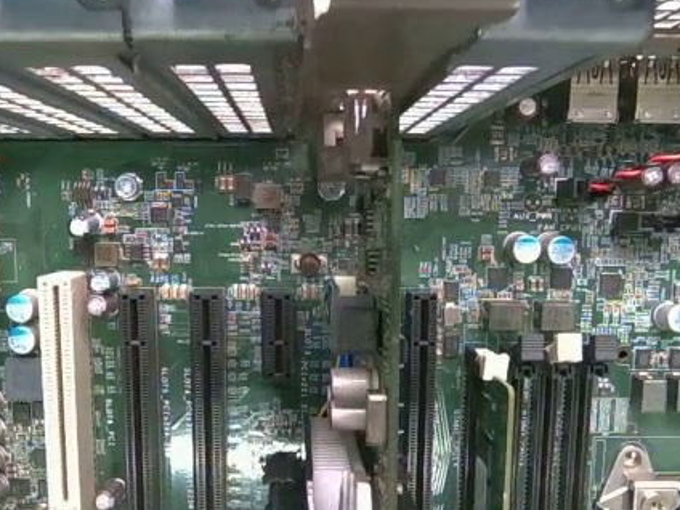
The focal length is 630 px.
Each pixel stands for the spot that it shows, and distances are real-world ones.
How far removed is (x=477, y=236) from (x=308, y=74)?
0.105m

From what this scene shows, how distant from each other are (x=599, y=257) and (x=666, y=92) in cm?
4.8

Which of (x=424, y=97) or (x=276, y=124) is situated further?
(x=276, y=124)

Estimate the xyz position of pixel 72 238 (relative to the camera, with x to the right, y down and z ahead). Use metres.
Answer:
(-0.078, -0.005, 0.180)

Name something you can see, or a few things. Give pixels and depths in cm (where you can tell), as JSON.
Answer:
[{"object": "gpu", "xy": [348, 419]}, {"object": "green motherboard", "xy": [238, 225], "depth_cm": 18.3}]

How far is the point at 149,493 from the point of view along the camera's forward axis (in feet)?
0.606

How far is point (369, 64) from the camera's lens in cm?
9.3

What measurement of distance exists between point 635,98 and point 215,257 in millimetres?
123

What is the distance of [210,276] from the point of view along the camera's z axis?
0.603ft

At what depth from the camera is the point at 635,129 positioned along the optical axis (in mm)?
188

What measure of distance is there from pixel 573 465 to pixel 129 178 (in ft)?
0.515

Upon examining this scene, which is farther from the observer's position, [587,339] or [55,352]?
[587,339]

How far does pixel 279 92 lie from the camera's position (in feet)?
0.362

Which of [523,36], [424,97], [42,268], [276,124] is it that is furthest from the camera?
[42,268]

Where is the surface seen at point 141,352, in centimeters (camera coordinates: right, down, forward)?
(-5.7, 2.8, 17.7)

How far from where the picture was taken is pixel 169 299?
0.183 meters

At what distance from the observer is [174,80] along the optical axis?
0.098m

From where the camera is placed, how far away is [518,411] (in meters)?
0.190
